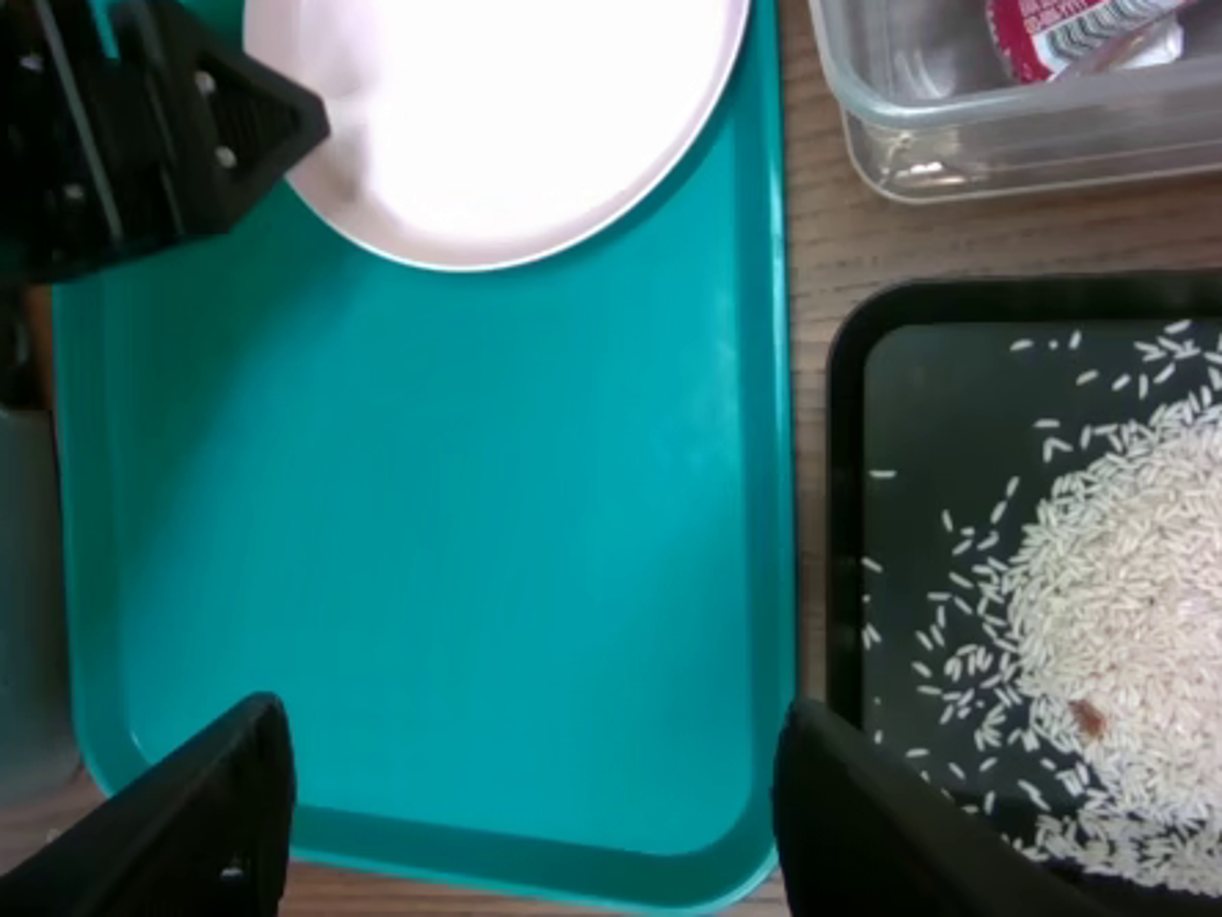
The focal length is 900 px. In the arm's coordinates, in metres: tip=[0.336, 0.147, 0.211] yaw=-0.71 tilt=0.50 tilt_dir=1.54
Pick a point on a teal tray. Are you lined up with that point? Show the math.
Teal tray: at (430, 477)
Going straight down, the gripper lands at: (741, 493)
Error right in the image ~ -0.115 m
Error up in the image ~ 0.000 m
Image right, in the arm's axes = (cos(yaw), sin(yaw)) = (cos(-0.71), sin(-0.71)) = (0.758, -0.652)
Image up, in the arm's axes = (-sin(yaw), cos(yaw)) = (0.652, 0.758)
Move = error right * image right + error up * image up = -0.115 * (0.758, -0.652) + 0.000 * (0.652, 0.758) = (-0.087, 0.075) m
Goal = tip + move = (0.336, 0.147) + (-0.087, 0.075) = (0.249, 0.222) m
Length of the move = sqrt((-0.087)**2 + 0.075**2) = 0.115 m
Lined up (within 0.02 m)? 0.115 >= 0.02, so no
